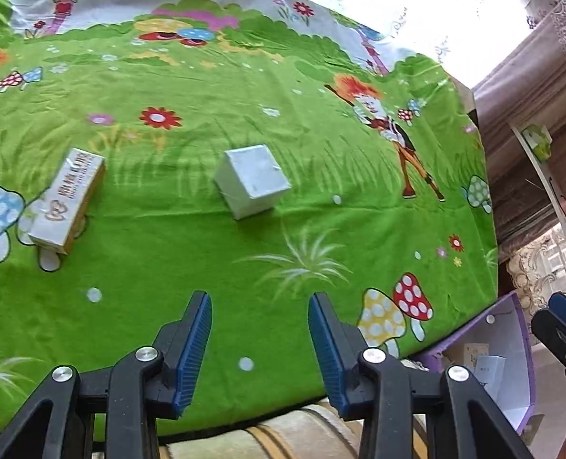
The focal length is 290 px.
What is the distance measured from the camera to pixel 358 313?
0.244 m

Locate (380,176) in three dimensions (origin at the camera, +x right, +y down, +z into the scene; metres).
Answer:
(0.122, -0.065, 0.349)

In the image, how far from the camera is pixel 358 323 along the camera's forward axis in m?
0.239

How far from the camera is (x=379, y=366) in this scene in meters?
0.074

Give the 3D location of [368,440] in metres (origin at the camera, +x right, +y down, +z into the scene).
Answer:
(0.020, 0.047, 0.051)

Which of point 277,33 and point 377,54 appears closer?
point 277,33

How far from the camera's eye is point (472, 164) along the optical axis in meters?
0.416

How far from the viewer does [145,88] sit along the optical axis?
0.837 feet

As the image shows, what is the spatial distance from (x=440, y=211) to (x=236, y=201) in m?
0.310

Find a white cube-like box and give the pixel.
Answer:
(252, 181)

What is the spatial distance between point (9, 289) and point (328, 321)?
19.8cm

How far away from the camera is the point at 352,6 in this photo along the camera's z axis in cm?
52.9

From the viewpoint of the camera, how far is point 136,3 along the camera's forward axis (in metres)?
0.325

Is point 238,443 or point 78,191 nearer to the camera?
point 238,443

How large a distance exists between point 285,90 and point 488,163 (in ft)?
4.315

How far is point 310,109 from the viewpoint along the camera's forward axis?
354 millimetres

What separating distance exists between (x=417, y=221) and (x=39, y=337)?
39.2cm

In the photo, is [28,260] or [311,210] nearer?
[28,260]

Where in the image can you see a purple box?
(518,345)
